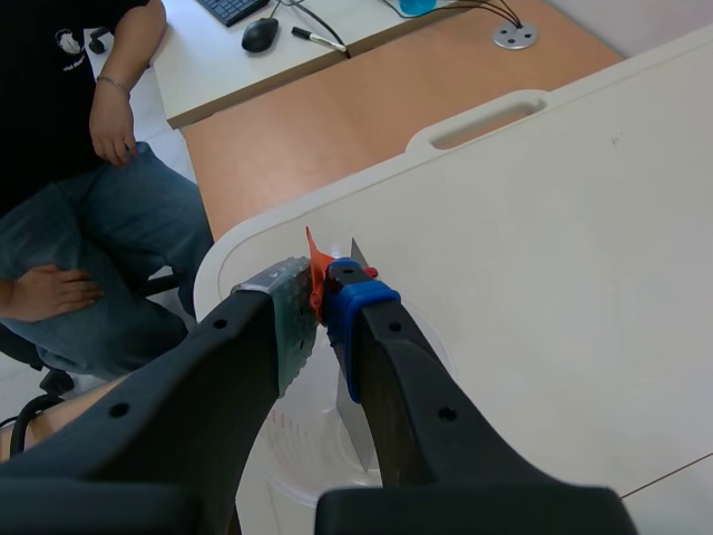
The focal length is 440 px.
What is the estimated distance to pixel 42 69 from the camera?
74.9 centimetres

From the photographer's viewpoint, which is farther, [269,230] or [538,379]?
[269,230]

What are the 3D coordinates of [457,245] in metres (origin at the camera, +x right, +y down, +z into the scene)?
(0.066, -0.014, 0.306)

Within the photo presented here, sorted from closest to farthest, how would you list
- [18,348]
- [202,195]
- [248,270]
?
[248,270]
[202,195]
[18,348]

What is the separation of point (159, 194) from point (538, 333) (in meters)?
0.868

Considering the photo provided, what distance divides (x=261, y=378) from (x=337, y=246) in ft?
0.741

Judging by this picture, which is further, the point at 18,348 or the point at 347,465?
the point at 18,348

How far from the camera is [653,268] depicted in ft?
0.900

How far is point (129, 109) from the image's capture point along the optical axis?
84.4cm

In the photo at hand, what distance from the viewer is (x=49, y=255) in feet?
2.705

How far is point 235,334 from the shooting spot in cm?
8.6

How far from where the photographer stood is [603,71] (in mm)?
362

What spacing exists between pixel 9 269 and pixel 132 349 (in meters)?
0.257

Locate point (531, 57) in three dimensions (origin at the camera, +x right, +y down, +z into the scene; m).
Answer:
(0.278, -0.343, 0.712)

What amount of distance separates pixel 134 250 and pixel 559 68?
91.8 cm

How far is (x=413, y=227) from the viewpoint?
31.9 cm

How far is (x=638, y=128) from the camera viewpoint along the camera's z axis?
0.331 meters

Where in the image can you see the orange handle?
(315,259)
